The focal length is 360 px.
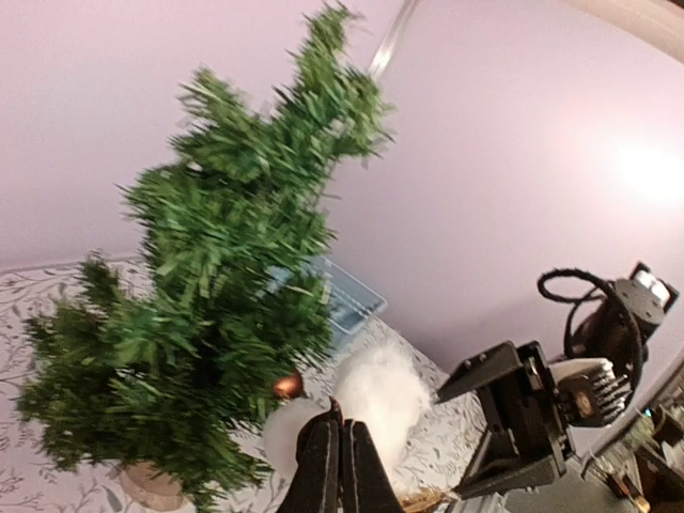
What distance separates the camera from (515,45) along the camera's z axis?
706 millimetres

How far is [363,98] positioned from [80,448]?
26.1 cm

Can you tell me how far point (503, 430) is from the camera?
0.246 meters

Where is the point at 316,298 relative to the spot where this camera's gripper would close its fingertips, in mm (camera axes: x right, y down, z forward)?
(-12, -26, 102)

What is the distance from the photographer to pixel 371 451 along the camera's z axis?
74 millimetres

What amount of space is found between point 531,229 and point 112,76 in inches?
34.00

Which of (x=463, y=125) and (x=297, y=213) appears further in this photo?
(x=463, y=125)

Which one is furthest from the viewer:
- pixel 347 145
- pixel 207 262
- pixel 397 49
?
pixel 397 49

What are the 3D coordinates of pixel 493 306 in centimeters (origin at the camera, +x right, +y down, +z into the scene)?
(36.3, 12.8, 79.8)

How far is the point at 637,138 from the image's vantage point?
58.1 centimetres

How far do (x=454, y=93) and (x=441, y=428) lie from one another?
2.470 ft

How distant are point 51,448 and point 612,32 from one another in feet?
3.623

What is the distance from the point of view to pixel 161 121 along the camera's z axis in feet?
1.851

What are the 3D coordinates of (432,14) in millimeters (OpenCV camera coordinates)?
(249, -631, 807)

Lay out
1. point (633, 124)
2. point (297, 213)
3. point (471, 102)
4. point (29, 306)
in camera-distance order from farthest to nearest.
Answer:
point (471, 102) → point (633, 124) → point (29, 306) → point (297, 213)

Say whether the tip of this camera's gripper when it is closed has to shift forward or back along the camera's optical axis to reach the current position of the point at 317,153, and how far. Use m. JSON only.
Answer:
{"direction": "forward", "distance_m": 0.088}

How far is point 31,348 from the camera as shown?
0.361m

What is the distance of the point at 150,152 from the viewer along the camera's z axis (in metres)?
0.580

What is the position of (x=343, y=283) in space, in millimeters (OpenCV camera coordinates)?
(11, 74, 845)

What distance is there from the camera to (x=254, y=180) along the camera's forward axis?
184mm

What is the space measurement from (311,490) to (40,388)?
221 millimetres

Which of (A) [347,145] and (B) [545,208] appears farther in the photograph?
(B) [545,208]

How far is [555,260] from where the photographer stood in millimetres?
713

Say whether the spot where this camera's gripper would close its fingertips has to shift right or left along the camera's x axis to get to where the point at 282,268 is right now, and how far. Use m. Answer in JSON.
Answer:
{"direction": "left", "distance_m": 0.033}

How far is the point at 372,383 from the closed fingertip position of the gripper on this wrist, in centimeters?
2.2

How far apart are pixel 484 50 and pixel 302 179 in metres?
0.813

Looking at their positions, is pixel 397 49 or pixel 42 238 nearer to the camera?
pixel 42 238
